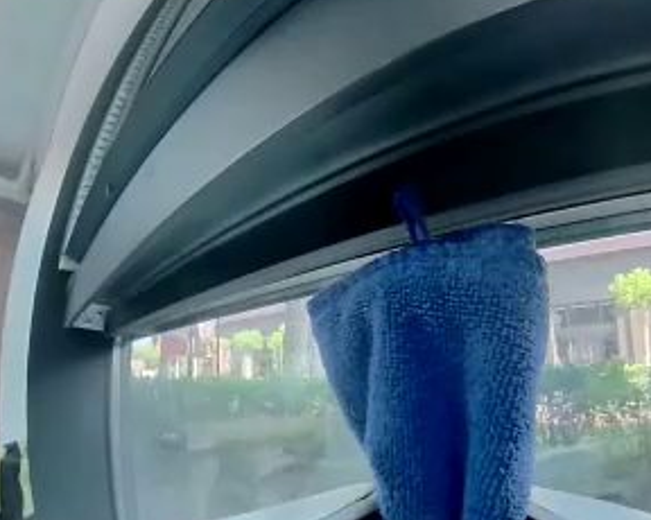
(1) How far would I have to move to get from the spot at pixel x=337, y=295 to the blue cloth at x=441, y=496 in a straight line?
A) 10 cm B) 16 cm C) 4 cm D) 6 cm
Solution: D
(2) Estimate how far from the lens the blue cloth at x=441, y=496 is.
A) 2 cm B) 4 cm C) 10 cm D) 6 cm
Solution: D
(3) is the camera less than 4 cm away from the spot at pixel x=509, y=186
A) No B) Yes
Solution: A
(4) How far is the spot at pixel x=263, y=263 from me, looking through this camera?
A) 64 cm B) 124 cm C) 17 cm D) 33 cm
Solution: C
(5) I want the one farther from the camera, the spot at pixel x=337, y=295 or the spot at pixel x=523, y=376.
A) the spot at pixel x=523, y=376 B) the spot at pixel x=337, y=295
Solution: B
